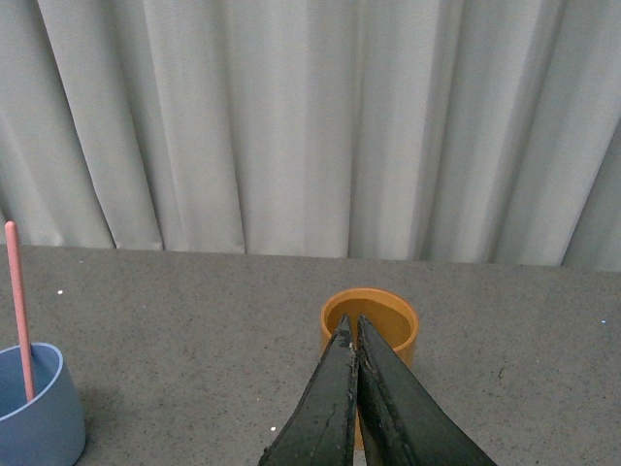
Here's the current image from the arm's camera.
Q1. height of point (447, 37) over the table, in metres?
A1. It's 0.324 metres up.

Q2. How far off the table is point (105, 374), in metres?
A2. Its height is 0.000 metres.

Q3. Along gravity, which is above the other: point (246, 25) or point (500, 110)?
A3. It's point (246, 25).

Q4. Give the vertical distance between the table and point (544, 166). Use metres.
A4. It's 0.150 metres up.

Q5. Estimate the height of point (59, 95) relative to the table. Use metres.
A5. It's 0.252 metres up.

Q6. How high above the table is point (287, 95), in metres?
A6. Its height is 0.253 metres.

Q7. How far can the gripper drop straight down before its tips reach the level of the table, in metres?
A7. The drop is 0.282 metres.

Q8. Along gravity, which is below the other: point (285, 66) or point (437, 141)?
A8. Point (437, 141) is lower.

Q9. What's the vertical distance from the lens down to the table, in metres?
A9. The camera is at 0.353 metres.

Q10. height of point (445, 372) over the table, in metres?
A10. It's 0.000 metres up.

